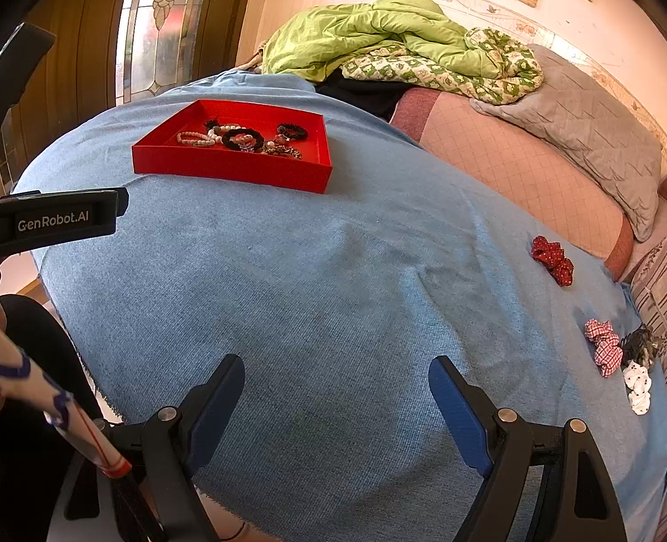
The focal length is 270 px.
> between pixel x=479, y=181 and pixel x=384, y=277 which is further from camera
pixel x=479, y=181
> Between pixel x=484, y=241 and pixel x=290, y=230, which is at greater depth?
pixel x=484, y=241
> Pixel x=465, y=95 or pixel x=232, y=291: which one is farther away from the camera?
pixel x=465, y=95
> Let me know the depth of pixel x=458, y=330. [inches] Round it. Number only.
8
